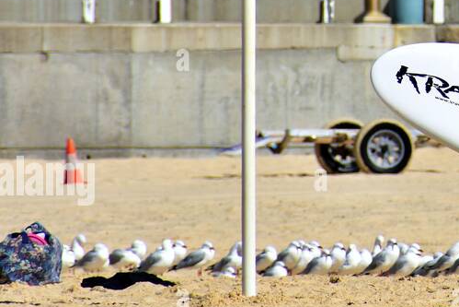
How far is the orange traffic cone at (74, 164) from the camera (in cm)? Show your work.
Edges: (72, 137), (72, 185)
Actual size ≈ 32.1 cm
Size in pixels = 185 - 137 = 48 px
Focal length ≈ 3550 px
Distance from the camera = focal length · actual size / size in pixels = 3550 · 32.1 / 48 = 2374.1 cm
